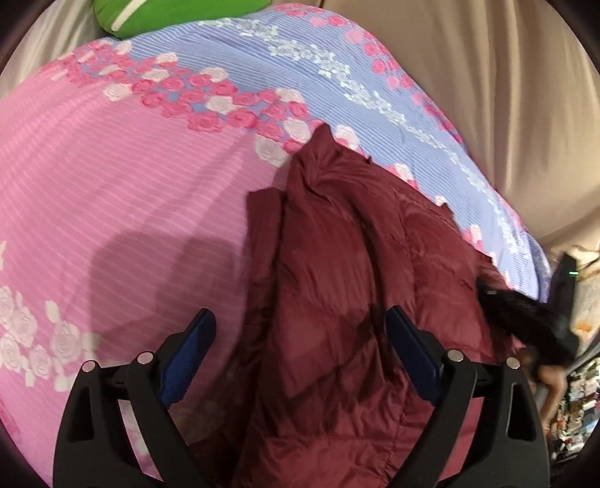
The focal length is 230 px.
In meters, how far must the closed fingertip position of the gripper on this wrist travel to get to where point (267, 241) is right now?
0.044

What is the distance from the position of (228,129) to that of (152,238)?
12.6cm

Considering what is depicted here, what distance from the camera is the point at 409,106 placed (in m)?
0.387

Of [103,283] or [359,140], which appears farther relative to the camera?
[359,140]

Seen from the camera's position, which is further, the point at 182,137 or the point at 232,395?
the point at 182,137

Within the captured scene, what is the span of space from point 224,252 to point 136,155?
10.8 cm

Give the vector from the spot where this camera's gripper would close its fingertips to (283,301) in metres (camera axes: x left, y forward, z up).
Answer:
(0.008, -0.015, 0.006)

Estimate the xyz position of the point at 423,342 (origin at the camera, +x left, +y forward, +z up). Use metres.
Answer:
(-0.053, 0.081, -0.041)

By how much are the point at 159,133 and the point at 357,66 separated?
0.373m

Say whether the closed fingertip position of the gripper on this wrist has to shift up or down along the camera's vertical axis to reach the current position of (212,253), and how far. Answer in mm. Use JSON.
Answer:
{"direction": "up", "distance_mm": 30}

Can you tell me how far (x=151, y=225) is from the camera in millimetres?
123

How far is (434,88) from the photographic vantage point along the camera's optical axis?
0.361 m

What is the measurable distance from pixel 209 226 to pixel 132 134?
4.60 inches

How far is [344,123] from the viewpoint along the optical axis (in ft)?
0.923

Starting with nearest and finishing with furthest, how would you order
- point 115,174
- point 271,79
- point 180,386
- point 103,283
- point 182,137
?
point 180,386 < point 103,283 < point 115,174 < point 182,137 < point 271,79

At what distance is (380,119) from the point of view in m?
0.331

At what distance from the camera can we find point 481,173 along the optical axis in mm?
445

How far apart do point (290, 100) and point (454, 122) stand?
0.436 metres

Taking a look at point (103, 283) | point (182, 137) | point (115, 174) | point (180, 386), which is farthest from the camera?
point (182, 137)

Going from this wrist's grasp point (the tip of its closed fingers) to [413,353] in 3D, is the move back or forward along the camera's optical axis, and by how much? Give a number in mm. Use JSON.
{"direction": "back", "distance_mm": 47}

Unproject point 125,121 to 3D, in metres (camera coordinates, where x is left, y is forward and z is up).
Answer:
(0.156, 0.141, 0.112)

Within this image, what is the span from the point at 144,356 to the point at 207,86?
0.889ft

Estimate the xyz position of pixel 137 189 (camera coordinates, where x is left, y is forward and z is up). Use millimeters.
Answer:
(110, 127, 38)

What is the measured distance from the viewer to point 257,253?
0.141 m

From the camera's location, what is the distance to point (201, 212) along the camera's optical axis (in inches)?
5.61

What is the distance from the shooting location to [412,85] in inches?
14.83

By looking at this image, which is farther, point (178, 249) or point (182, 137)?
point (182, 137)
